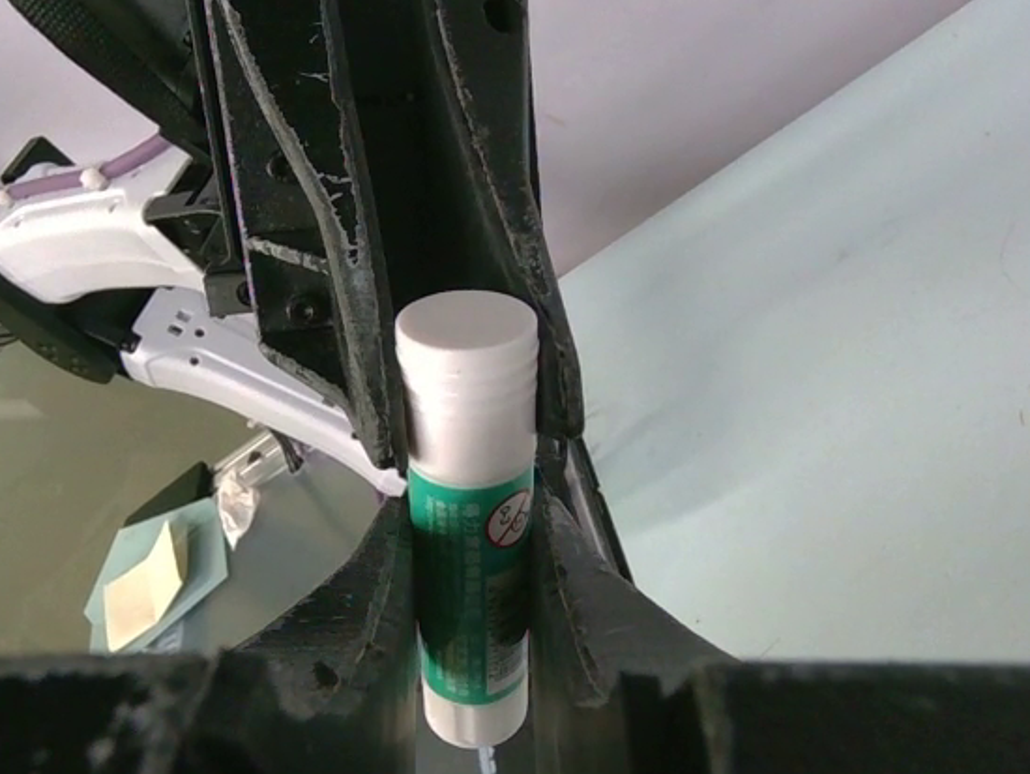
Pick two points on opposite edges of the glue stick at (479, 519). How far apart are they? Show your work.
True size ≈ 1.7 cm
Opposite edges: (412, 519), (529, 519)
Size in the image = 529 − 412 = 117 px
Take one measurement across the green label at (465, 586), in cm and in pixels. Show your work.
True size ≈ 1.3 cm
Opposite edges: (416, 586), (525, 587)
Size in the image = √((525 − 416)² + (587 − 586)²) = 109 px
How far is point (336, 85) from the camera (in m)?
0.131
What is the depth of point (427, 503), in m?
0.114
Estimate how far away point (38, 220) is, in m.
0.379
